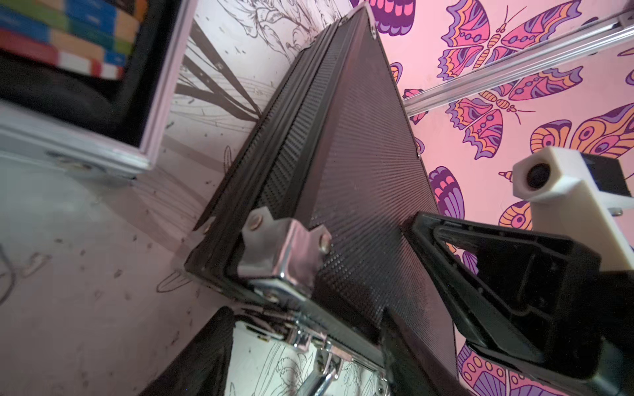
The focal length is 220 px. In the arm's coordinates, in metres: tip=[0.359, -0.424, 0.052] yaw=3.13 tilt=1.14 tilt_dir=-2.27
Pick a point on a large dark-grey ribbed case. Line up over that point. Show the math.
Large dark-grey ribbed case: pixel (335, 174)
Going straight down, the gripper lands at: (248, 310)
Offset right in the image ≈ -0.014 m, ignoring height (the point only appears right of the landing spot because of the viewpoint)
Offset up in the image ≈ 0.053 m
Image right, in the arm's axes = (cos(yaw), sin(yaw)) = (cos(3.13), sin(3.13)) = (-1.000, 0.012)
Image up, in the arm's axes = (-sin(yaw), cos(yaw)) = (-0.012, -1.000)
Move = offset right · image right + offset up · image up = -0.014 · (-1.000, 0.012) + 0.053 · (-0.012, -1.000) = (0.013, -0.053) m
New position = tip + move = (0.359, -0.424) + (0.013, -0.053) = (0.372, -0.477) m
Length of the move = √(0.013² + (-0.053)²) = 0.055 m
Already lined up (within 0.02 m)? 0.055 ≥ 0.02, so no
